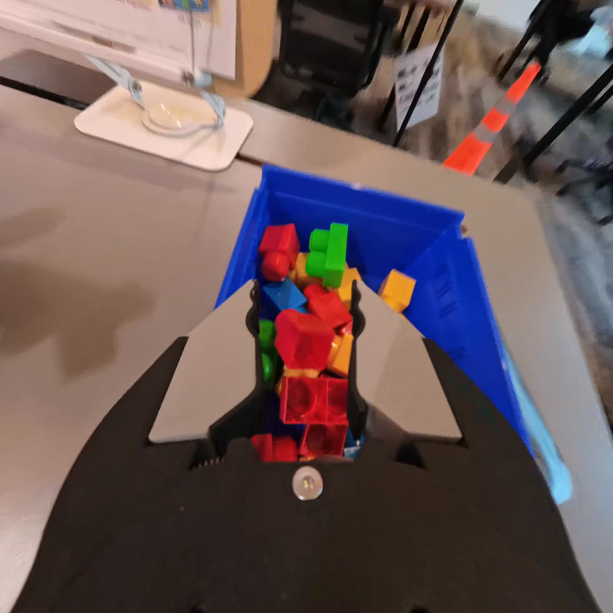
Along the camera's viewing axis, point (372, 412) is 2.7in out.
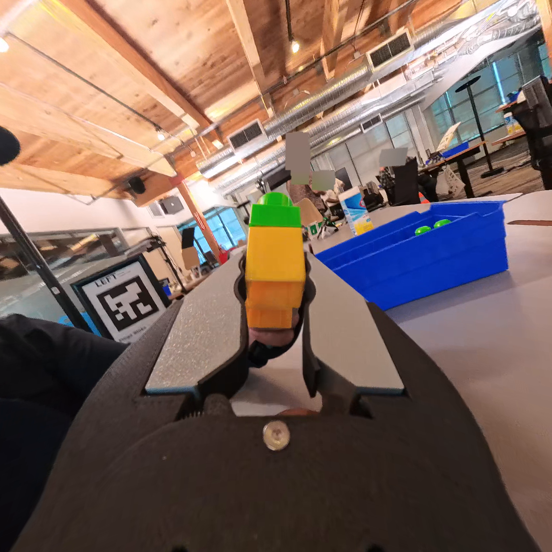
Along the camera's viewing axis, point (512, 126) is 96.7in out.
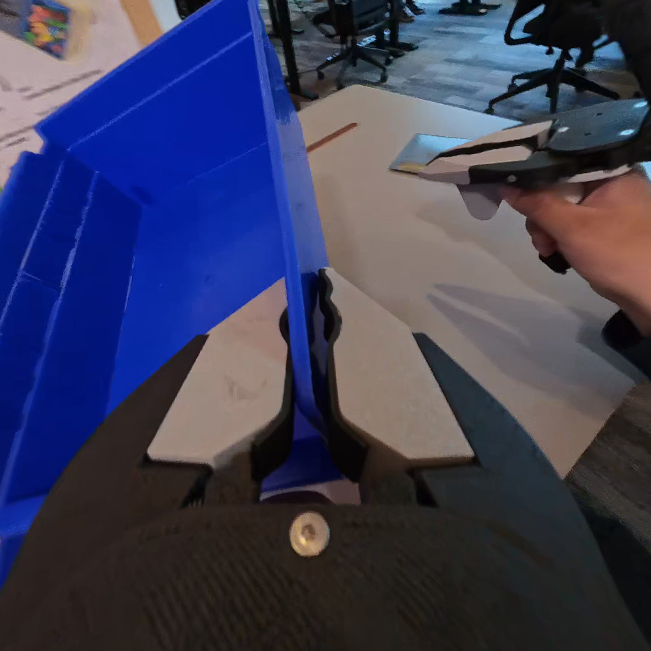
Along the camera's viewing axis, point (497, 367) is 13.1in out.
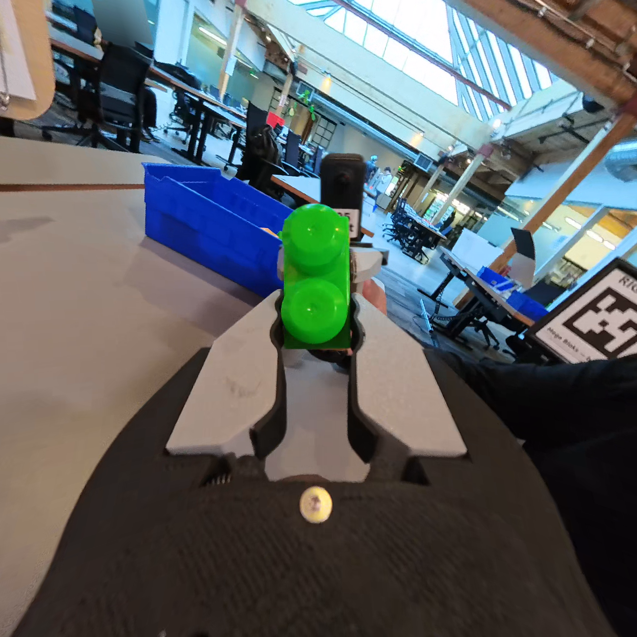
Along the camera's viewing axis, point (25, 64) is 10.5in out.
